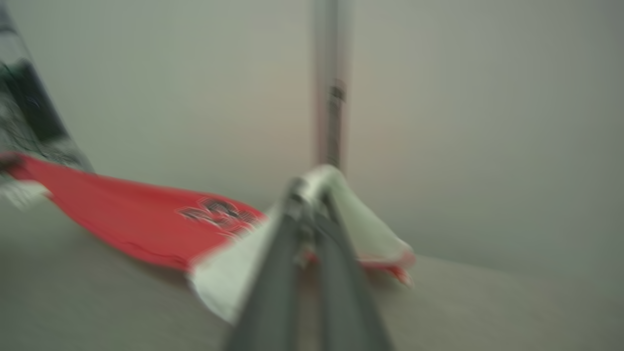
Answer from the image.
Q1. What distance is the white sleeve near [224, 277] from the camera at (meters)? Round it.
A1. ~0.14 meters

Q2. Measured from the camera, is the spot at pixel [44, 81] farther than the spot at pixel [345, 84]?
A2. Yes

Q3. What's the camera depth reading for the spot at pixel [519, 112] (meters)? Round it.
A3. ~0.37 meters

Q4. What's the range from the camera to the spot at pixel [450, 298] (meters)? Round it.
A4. ~0.26 meters

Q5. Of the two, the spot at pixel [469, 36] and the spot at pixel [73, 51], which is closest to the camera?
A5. The spot at pixel [469, 36]

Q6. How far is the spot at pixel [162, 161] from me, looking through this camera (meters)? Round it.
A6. ~0.70 meters

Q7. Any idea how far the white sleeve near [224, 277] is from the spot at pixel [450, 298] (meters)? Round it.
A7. ~0.25 meters

